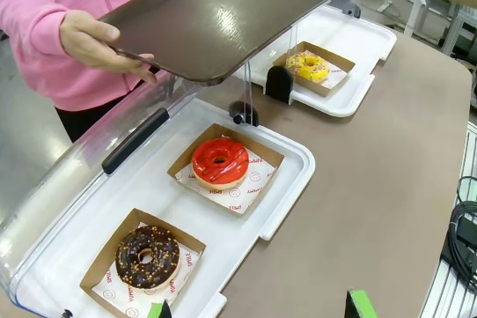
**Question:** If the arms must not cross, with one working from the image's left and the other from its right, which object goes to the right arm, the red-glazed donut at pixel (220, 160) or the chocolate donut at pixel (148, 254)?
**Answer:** the red-glazed donut

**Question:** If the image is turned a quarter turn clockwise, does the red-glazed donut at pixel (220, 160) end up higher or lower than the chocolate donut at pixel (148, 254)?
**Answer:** lower

